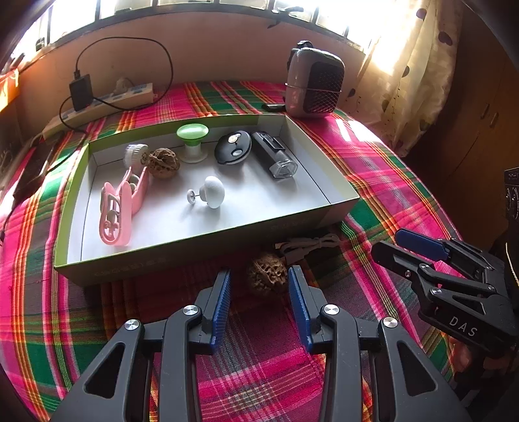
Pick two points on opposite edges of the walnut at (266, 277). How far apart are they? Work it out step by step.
True size ~ 2.7 cm
Edge pixels: (266, 252), (267, 295)
Size in pixels = sqrt((267 - 266)**2 + (295 - 252)**2) = 43 px
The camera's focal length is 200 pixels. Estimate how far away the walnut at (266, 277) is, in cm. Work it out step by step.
Distance = focal length * true size / size in pixels = 200 * 2.7 / 43 = 12.6 cm
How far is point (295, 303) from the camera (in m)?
0.09
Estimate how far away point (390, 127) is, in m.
0.59
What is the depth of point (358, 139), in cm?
32.1
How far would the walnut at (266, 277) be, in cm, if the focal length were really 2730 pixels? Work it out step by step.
Distance = focal length * true size / size in pixels = 2730 * 2.7 / 43 = 171.4 cm
